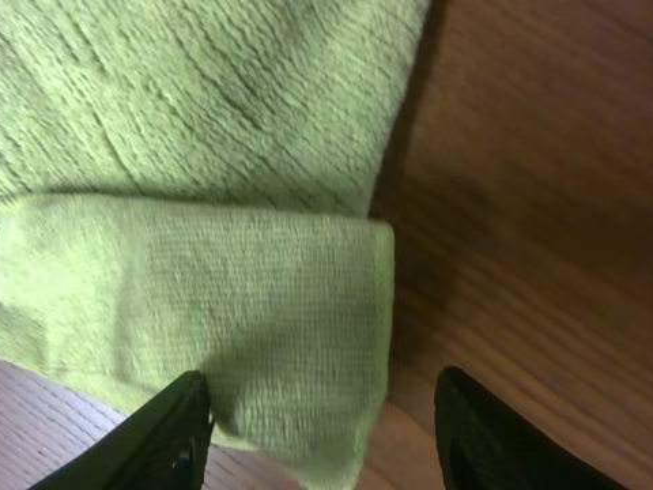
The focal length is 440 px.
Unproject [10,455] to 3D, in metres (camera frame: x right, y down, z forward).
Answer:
(-0.133, 0.088, 0.180)

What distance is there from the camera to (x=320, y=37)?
0.148m

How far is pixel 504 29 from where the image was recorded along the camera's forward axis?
5.75 inches

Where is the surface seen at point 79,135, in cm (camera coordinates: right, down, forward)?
(-9.0, -4.0, 15.8)

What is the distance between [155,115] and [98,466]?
0.123 meters

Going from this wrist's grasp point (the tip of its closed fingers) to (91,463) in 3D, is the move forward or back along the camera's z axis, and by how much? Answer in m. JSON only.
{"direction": "back", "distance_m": 0.034}

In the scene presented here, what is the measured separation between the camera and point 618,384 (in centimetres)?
15.4

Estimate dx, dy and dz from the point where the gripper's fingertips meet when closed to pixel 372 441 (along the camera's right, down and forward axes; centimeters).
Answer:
(1.9, 3.9, 7.0)

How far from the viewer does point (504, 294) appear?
155mm

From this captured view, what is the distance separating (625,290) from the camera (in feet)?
0.495

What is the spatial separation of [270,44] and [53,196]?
0.096m

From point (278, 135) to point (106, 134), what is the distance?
63 mm

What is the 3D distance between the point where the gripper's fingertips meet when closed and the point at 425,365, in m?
0.076

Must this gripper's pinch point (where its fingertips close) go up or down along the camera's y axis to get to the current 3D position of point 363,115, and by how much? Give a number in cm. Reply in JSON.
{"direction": "up", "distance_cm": 7.8}

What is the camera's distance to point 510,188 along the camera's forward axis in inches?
5.94

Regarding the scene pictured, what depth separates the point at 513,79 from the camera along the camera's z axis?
14.7cm

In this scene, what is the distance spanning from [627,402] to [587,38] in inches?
4.87

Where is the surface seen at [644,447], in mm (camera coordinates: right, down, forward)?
(111, 70, 156)

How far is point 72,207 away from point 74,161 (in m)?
0.019

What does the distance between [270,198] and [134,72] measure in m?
0.065

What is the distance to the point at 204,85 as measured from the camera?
0.150 meters

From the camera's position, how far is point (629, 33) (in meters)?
0.143
